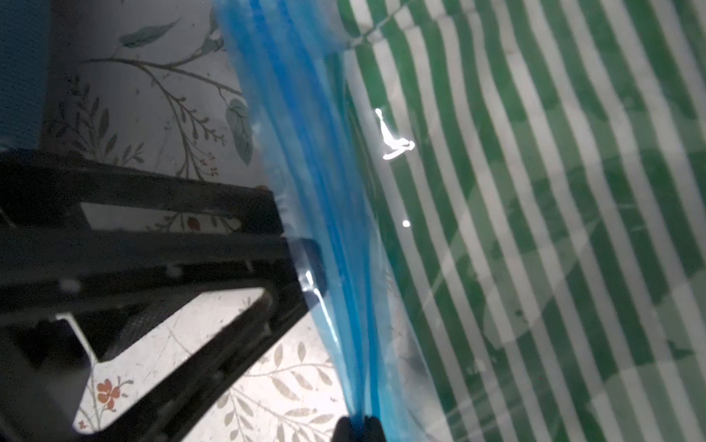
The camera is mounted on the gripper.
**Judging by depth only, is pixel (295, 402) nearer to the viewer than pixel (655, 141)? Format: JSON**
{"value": false}

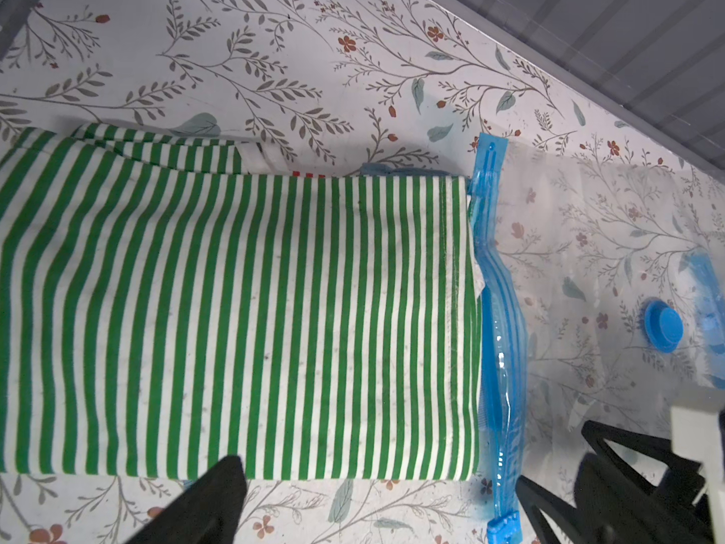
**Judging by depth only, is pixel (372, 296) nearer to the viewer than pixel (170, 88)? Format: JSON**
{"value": true}

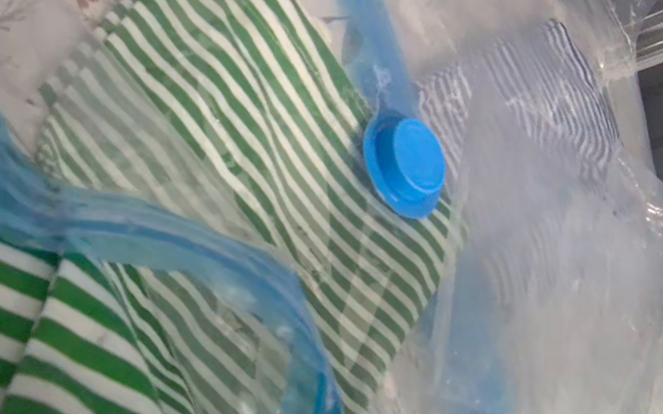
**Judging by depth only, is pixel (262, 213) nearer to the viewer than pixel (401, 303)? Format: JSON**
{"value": true}

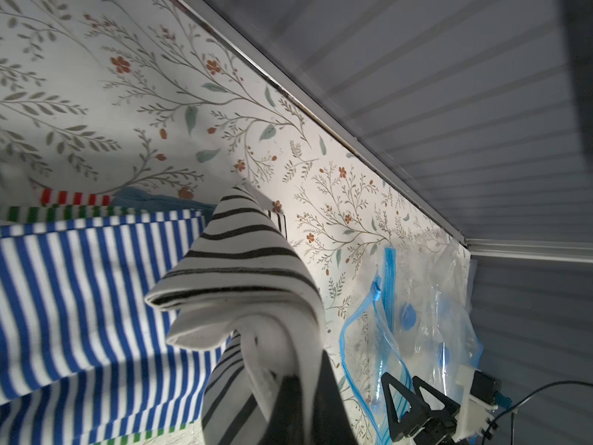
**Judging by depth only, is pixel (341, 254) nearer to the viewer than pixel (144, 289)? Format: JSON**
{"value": false}

